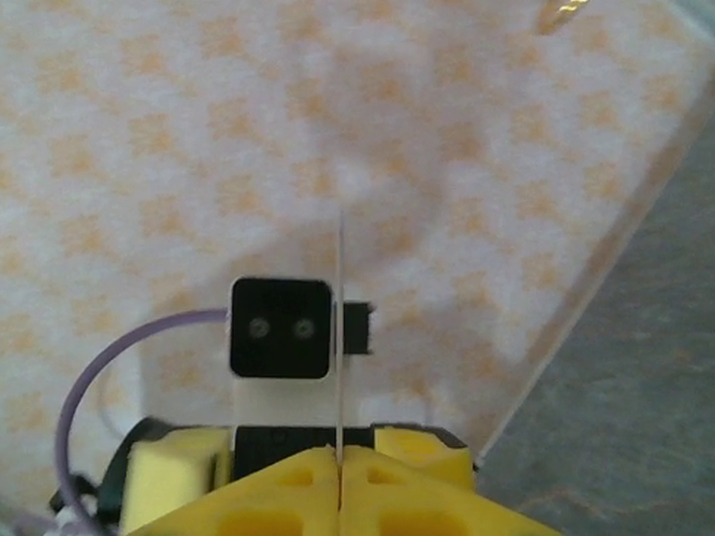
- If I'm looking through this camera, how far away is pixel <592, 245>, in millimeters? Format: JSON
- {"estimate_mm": 759}
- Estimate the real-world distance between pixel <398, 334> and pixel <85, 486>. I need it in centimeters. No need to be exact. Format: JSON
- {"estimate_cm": 39}
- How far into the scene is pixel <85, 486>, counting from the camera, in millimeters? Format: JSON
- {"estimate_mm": 465}
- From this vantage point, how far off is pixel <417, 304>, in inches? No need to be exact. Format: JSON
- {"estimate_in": 29}
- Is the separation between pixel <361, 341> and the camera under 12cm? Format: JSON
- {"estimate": false}
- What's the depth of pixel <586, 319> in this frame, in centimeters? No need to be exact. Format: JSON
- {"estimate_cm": 65}
